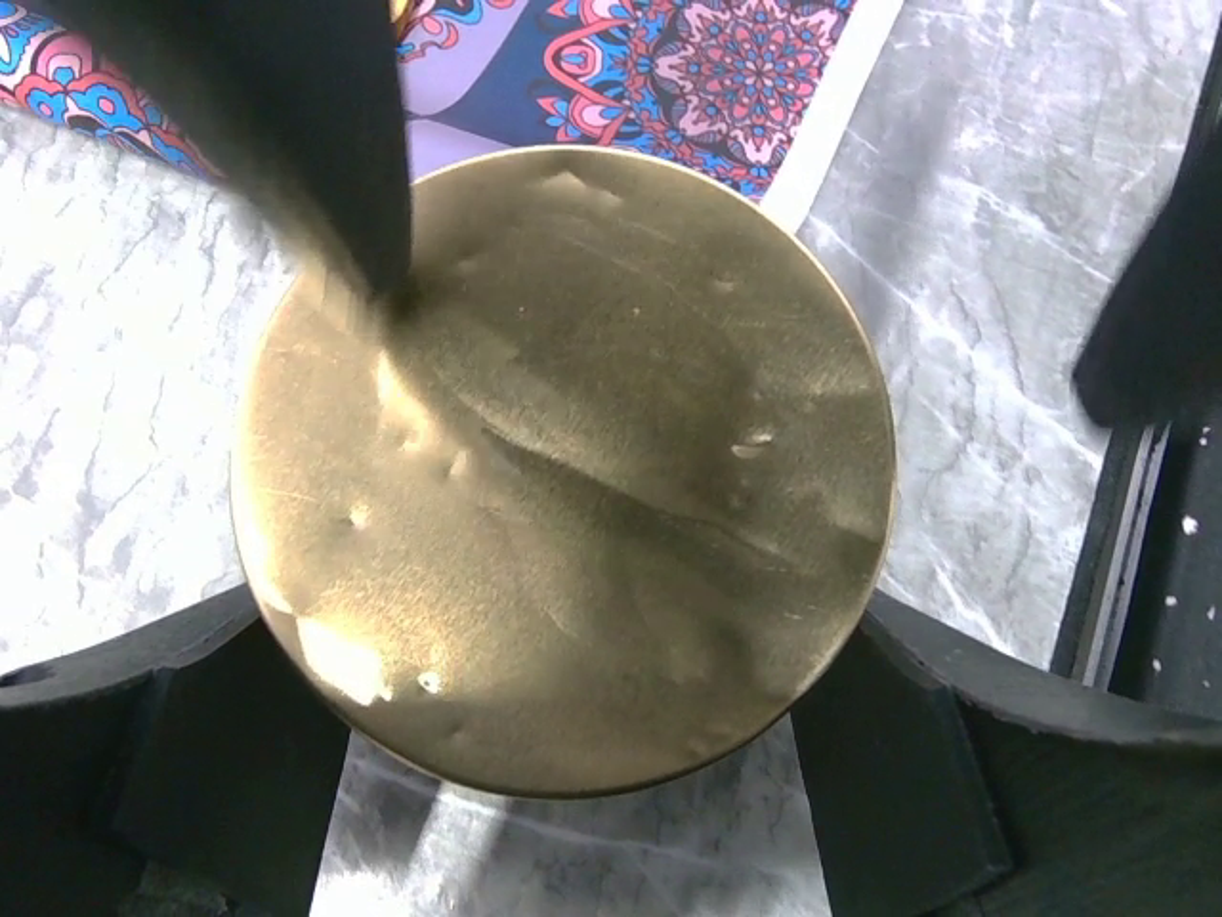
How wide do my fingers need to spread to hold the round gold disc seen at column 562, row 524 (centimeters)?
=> About 7.8 cm.
